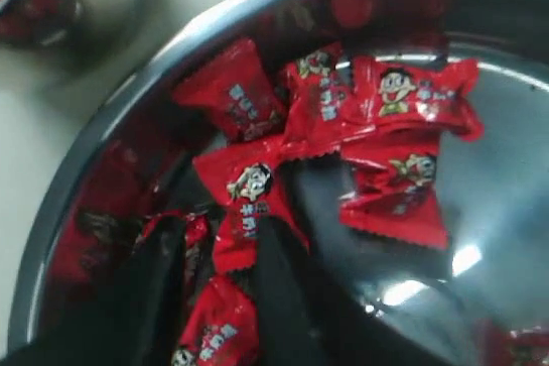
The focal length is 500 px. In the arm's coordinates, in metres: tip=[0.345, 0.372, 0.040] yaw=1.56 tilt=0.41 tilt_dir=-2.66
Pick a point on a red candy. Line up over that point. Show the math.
Red candy: at (232, 89)
Going straight down, the gripper lands at: (240, 226)
Offset right in the image: about -0.003 m
Offset up in the image: about 0.041 m
Image right, in the arm's axes = (cos(yaw), sin(yaw)) = (cos(1.56), sin(1.56)) = (0.011, 1.000)
Image up, in the arm's axes = (-sin(yaw), cos(yaw)) = (-1.000, 0.011)
Move = offset right * image right + offset up * image up = -0.003 * (0.011, 1.000) + 0.041 * (-1.000, 0.011) = (-0.041, -0.003) m
New position = tip + move = (0.345, 0.372) + (-0.041, -0.003) = (0.304, 0.369) m
Distance to move = sqrt((-0.041)^2 + (-0.003)^2) = 0.041 m
Lined up already (within 0.02 m)? 0.041 >= 0.02, so no
